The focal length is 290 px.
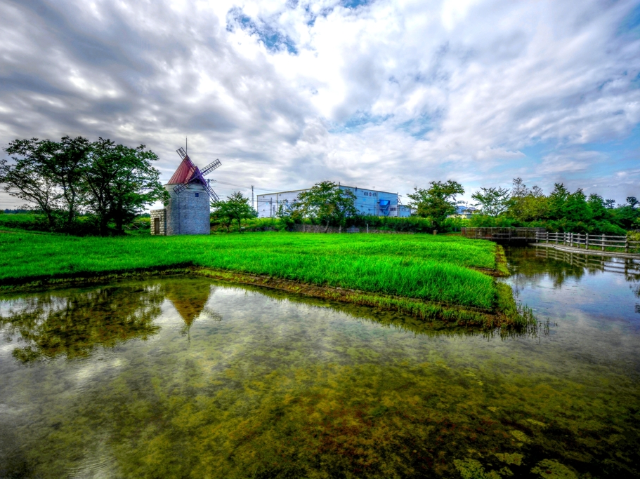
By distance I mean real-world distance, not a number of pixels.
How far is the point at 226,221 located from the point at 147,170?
1036cm

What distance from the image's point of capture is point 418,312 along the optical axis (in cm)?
555

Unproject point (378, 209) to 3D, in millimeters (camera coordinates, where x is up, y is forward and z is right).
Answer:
(5369, 51492, 10216)

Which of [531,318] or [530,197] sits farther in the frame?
[530,197]

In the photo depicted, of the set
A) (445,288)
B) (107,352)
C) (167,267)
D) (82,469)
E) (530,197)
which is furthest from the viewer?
(530,197)

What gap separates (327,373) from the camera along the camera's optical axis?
3247mm

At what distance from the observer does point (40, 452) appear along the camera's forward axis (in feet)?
6.52

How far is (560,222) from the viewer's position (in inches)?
1166

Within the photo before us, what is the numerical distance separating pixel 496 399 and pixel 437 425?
32.0 inches

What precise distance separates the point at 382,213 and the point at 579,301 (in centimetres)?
4703

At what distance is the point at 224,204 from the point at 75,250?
68.4ft

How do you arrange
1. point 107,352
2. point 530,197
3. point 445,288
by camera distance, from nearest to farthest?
point 107,352, point 445,288, point 530,197

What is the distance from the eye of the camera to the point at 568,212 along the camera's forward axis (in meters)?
30.4

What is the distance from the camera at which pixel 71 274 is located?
8125 millimetres

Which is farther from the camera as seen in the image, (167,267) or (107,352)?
(167,267)

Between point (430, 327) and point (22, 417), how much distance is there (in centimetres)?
509

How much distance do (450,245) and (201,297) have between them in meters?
14.9

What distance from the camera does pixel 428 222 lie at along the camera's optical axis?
1508 inches

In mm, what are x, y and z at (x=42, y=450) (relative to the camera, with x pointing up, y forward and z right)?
(-1534, 2006, -2017)

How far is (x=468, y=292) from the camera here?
6059mm

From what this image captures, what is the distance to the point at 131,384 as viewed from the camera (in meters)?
2.90

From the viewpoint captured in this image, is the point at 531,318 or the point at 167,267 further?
the point at 167,267

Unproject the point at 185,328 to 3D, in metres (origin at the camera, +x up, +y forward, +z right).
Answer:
(-1.45, 4.58, -2.20)
